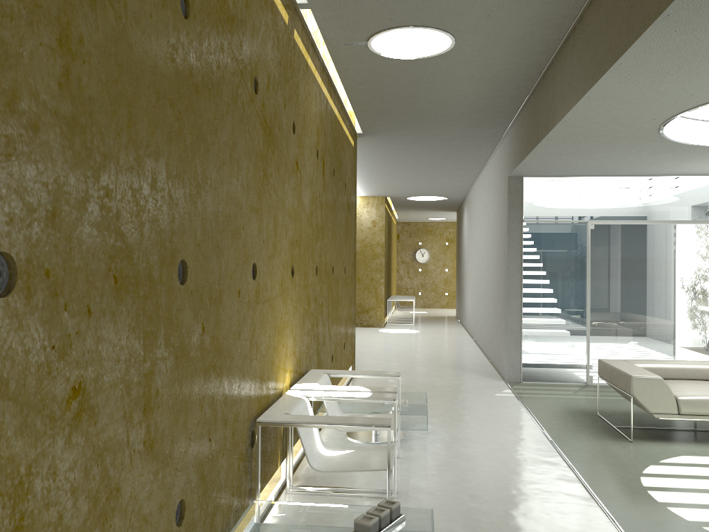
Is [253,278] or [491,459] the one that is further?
[491,459]

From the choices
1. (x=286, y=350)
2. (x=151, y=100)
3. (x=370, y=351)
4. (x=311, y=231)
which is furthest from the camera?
(x=370, y=351)

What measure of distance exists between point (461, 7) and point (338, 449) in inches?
122

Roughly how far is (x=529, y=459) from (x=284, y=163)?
2927 millimetres

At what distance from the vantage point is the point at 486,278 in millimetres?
10608

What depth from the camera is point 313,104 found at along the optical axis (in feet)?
16.6

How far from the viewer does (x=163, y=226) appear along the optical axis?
6.96 ft

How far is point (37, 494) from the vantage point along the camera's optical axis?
56.4 inches

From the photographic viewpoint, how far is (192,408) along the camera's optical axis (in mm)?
2405

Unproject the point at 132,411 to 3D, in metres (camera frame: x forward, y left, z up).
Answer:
(1.90, 0.69, -0.45)

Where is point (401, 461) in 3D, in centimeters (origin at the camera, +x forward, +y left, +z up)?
(469, -36, -149)

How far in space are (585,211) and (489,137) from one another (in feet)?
5.37

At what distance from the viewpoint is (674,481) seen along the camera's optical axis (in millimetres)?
4303

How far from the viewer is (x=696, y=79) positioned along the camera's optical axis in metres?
3.93

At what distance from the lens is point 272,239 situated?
369cm

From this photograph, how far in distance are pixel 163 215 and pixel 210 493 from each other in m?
1.25

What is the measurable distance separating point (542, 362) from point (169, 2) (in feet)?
22.9

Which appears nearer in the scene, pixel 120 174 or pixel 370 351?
pixel 120 174

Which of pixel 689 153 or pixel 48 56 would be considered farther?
pixel 689 153

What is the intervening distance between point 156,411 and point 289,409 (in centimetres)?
148

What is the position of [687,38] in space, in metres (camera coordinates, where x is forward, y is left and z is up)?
(3.25, -1.76, 1.20)

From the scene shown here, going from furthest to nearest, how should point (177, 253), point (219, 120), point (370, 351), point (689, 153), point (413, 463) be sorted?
point (370, 351) → point (689, 153) → point (413, 463) → point (219, 120) → point (177, 253)

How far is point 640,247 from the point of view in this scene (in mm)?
7860
